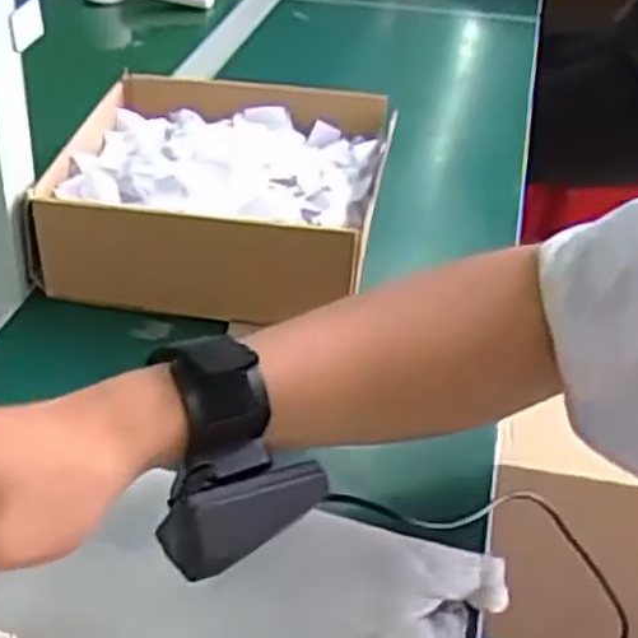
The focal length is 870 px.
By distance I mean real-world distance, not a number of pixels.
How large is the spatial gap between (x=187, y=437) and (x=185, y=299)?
22.0 centimetres

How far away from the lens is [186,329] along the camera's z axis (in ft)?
1.776

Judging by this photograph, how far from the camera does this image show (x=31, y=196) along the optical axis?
1.669 feet

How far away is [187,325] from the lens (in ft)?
1.777

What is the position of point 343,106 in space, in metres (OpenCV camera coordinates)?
(0.012, -0.152, 0.663)

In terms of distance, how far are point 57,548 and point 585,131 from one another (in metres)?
1.328

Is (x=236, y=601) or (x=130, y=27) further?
(x=130, y=27)

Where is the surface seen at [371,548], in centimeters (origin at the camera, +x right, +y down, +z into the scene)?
(2.2, 10.7, 40.9)

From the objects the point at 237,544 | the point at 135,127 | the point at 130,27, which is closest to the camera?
the point at 237,544

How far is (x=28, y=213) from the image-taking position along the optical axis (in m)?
0.516

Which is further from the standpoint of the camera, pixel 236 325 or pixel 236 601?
pixel 236 325

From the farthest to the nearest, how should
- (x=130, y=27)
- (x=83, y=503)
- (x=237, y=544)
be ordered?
(x=130, y=27)
(x=237, y=544)
(x=83, y=503)

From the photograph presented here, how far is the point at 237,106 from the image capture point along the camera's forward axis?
0.665m

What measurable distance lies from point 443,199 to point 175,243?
29.31 inches

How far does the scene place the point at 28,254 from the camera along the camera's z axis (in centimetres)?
53.9

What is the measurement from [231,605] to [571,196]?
1.228 m

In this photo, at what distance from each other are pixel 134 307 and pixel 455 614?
0.893 feet

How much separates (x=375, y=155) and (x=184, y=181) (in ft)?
0.469

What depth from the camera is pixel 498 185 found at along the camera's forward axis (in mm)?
1219

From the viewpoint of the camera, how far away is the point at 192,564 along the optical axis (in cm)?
32.4

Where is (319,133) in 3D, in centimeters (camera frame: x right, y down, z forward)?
(-0.5, -13.3, 65.9)

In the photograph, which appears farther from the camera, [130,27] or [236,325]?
[130,27]

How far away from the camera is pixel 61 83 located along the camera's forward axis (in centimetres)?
112.7
